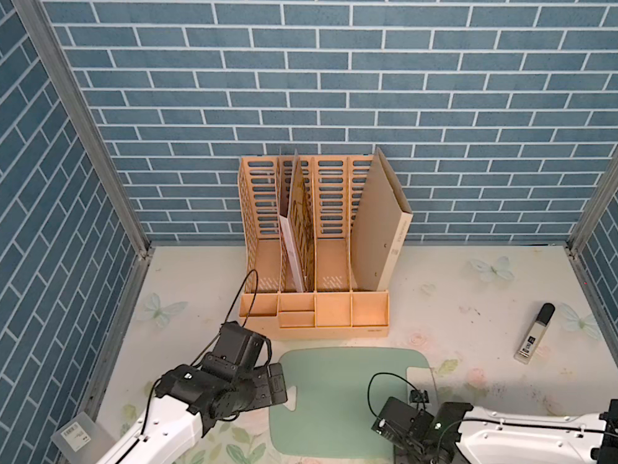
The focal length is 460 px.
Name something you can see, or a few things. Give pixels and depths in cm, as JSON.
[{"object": "book in organizer", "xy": [295, 228], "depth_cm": 91.1}, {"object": "wooden file organizer", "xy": [297, 237], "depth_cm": 92.4}]
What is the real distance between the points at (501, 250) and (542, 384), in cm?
39.8
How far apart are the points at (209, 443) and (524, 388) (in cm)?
65.7
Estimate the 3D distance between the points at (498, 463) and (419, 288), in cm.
60.2
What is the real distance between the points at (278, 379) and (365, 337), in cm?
32.7
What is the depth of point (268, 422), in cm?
91.8
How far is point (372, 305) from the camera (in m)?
1.025
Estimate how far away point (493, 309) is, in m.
1.110
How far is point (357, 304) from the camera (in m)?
1.033
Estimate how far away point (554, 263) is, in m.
1.214
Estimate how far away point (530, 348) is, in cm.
99.4
